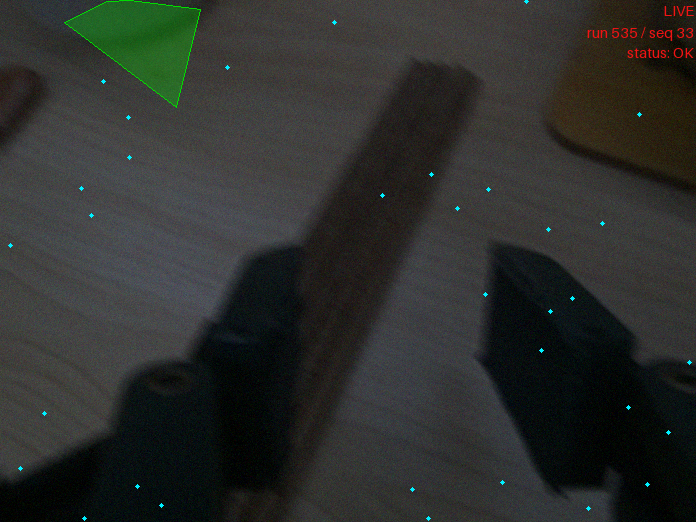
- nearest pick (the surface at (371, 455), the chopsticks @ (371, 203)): surface at (371, 455)
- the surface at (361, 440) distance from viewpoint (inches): 5.3
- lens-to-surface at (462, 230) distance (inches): 6.2
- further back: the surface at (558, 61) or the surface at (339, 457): surface at (558, 61)
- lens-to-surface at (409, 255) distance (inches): 6.1
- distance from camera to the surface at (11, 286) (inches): 6.3
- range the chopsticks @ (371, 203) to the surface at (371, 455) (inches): 2.7
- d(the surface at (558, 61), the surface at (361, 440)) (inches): 5.5
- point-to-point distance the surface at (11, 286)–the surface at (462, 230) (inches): 5.2
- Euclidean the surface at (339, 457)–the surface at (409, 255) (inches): 2.3
